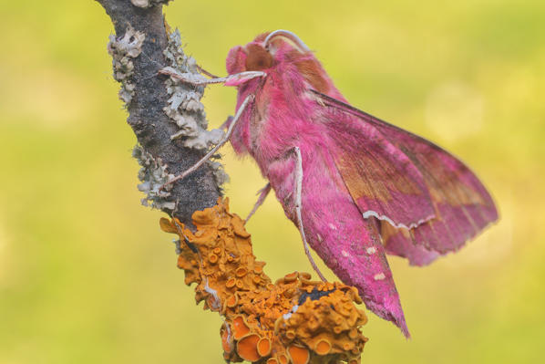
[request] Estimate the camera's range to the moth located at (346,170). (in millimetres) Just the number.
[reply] 53
